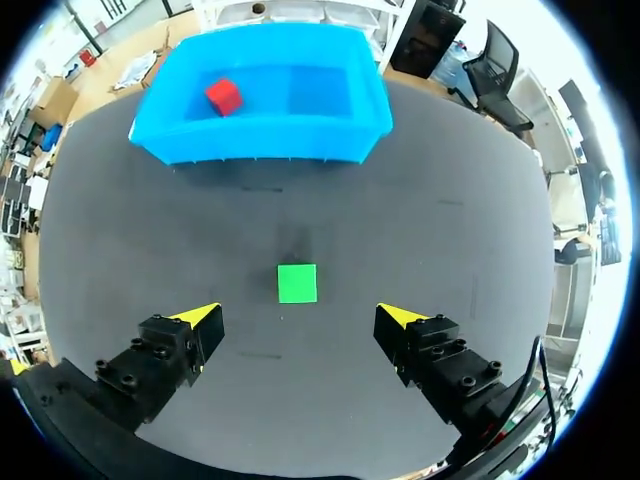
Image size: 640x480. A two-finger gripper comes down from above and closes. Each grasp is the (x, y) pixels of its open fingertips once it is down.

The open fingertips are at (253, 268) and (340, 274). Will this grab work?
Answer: Yes

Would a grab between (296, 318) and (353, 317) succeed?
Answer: No

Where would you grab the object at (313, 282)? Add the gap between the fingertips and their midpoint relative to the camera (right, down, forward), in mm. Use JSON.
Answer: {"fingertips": [[267, 281], [326, 280]], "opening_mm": 49, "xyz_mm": [-10, 40, 174]}

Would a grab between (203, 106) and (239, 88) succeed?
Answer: Yes

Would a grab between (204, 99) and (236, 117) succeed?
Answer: Yes

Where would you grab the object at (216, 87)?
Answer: [[214, 125], [238, 83]]

